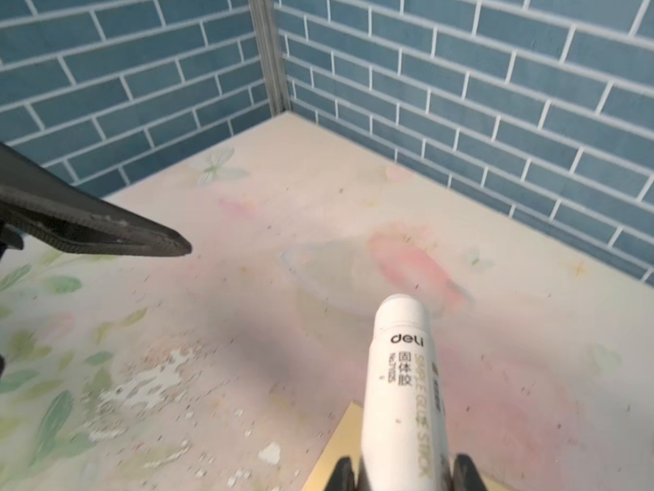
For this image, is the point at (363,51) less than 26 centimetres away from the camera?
Nope.
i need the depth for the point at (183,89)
Approx. 73.3 centimetres.
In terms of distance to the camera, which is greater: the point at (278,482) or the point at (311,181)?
The point at (311,181).
